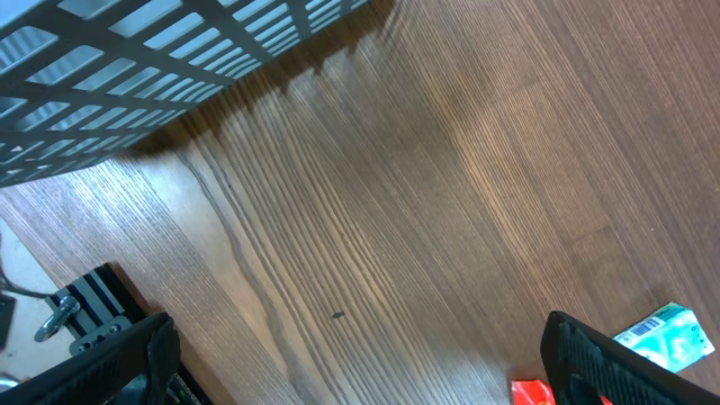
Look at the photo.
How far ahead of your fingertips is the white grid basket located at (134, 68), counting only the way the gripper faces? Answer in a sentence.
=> The forward offset of the white grid basket located at (134, 68) from the gripper's fingertips along the approach axis is 103 mm.
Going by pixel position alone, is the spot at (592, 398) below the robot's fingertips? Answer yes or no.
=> Yes.
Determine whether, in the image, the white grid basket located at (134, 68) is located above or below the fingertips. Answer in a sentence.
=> In the image, the white grid basket located at (134, 68) is above the fingertips.
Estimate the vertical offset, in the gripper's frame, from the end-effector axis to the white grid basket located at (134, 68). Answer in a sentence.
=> The up/down offset of the white grid basket located at (134, 68) from the tool axis, in the gripper's frame, is 55 mm up.
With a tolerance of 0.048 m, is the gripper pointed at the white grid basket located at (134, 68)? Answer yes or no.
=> no
